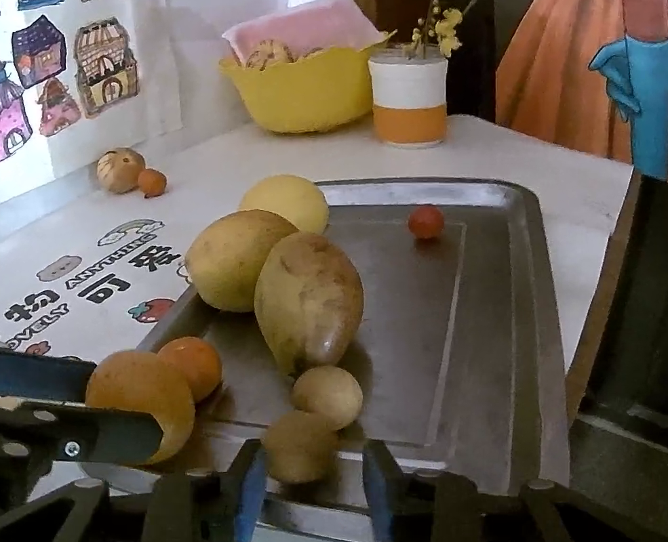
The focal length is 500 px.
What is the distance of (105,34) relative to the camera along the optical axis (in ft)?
1.537

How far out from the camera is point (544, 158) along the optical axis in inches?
19.35

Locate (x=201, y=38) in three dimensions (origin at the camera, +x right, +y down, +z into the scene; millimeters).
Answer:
(-164, -299, 583)

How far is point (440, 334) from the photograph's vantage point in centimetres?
25.2

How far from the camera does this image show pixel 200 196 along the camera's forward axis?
0.462 metres

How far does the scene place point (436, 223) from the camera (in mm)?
332

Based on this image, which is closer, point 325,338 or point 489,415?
point 489,415

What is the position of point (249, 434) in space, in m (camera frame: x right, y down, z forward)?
(-0.036, 0.070, 0.208)

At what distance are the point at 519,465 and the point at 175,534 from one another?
14.2 centimetres

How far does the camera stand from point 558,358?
0.663ft

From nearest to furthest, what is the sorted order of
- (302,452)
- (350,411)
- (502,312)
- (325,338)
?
(302,452)
(350,411)
(325,338)
(502,312)

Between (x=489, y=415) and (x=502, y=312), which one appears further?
(x=502, y=312)

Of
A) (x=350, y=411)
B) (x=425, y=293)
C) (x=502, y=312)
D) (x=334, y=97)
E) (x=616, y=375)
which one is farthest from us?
(x=616, y=375)

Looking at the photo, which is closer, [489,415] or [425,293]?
[489,415]

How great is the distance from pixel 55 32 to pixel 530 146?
51.2cm

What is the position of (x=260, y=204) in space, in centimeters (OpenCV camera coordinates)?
(-4.6, -4.2, 31.9)

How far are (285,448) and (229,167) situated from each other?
41.9 centimetres

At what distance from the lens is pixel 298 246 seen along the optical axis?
239 millimetres

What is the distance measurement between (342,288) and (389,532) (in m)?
0.142

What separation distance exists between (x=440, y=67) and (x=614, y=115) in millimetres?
387

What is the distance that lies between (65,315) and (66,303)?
1.7 centimetres

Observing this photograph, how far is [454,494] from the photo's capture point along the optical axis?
8.4cm

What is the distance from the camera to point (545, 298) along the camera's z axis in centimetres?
24.1
